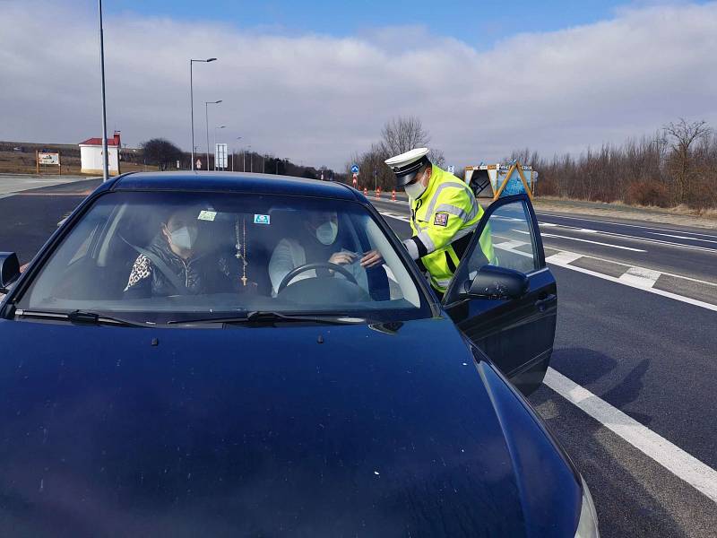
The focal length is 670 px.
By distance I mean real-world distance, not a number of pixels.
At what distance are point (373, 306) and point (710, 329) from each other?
6.23 m

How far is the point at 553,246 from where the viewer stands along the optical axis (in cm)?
1683

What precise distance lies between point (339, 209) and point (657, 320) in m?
6.03

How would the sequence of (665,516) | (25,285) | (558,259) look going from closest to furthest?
(25,285) → (665,516) → (558,259)

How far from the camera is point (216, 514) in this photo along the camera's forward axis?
1460mm

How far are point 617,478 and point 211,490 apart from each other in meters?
2.70

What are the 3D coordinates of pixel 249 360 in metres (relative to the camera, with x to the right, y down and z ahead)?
(-0.35, 0.30, 2.16)

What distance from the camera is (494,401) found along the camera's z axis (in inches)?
82.8

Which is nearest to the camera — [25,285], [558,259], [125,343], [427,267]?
[125,343]

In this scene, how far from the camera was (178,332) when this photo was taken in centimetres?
235

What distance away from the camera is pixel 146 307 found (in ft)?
8.40

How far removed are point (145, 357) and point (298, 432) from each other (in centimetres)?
66

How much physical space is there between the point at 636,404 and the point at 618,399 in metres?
0.14

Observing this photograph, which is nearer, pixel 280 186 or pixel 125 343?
pixel 125 343

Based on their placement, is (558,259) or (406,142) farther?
(406,142)

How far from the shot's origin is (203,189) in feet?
10.2

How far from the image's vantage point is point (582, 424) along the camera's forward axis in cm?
429

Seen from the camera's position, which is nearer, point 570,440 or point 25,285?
point 25,285

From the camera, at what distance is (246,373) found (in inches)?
81.4

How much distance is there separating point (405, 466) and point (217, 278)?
1371 millimetres

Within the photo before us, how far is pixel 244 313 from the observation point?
101 inches

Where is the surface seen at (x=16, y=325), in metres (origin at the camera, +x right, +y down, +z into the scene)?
(-1.24, 0.21, 2.41)

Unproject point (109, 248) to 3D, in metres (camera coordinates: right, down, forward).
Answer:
(-1.10, -0.09, 2.95)
